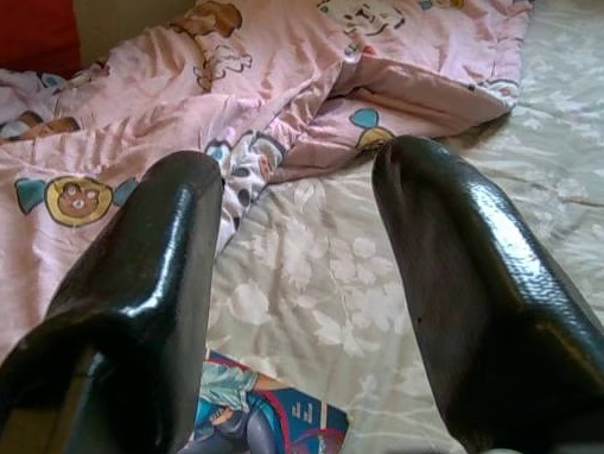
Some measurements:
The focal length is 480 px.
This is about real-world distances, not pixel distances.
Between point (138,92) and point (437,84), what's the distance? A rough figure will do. 18 in
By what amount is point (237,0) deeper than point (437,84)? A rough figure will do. 13 in
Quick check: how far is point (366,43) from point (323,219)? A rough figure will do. 18 in
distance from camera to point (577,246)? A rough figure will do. 23 in
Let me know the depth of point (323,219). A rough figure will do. 23 in
